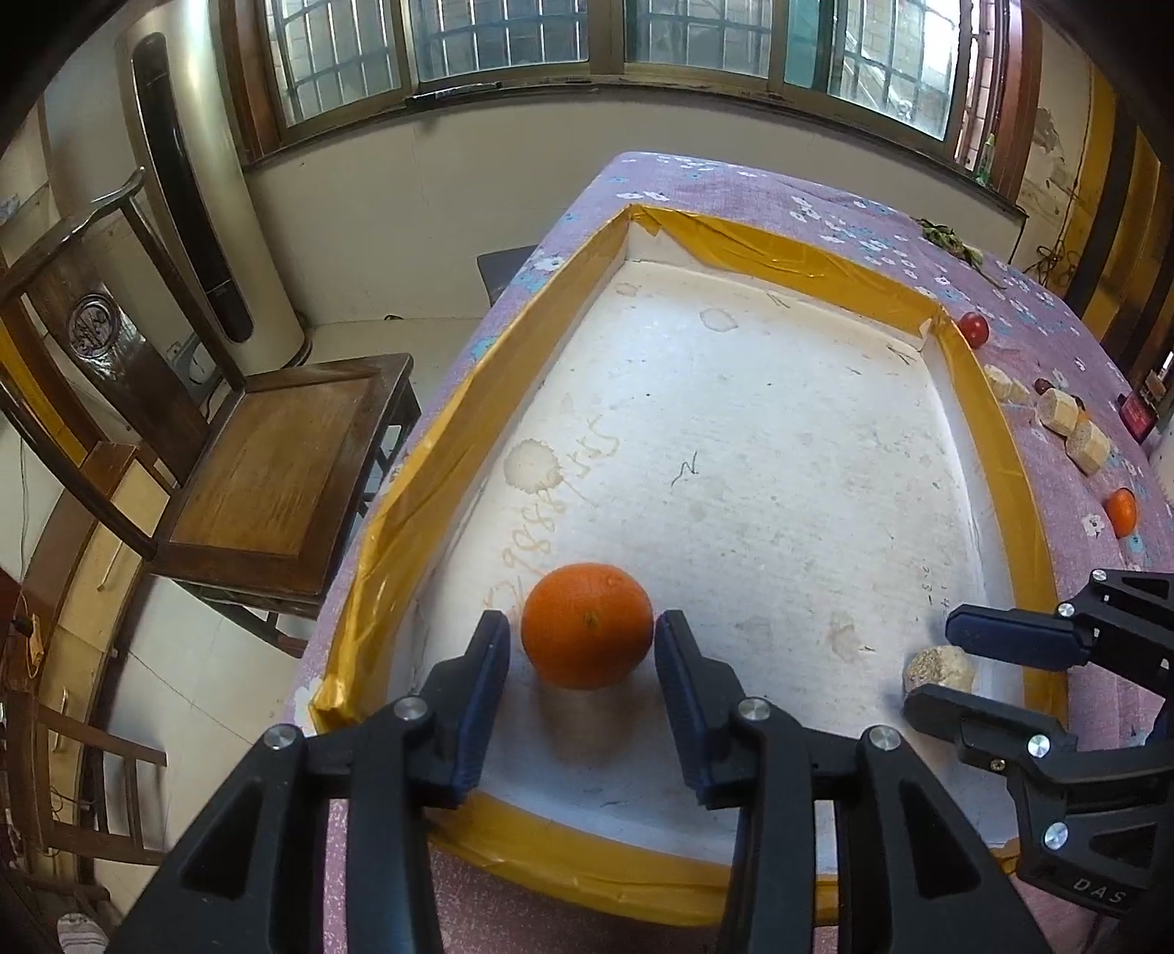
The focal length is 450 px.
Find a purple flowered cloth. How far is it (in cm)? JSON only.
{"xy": [902, 256], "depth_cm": 35.4}
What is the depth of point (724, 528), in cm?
15.6
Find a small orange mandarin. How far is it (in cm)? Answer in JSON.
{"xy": [585, 617], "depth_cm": 10.5}
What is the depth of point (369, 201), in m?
1.17
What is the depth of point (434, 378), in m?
1.39
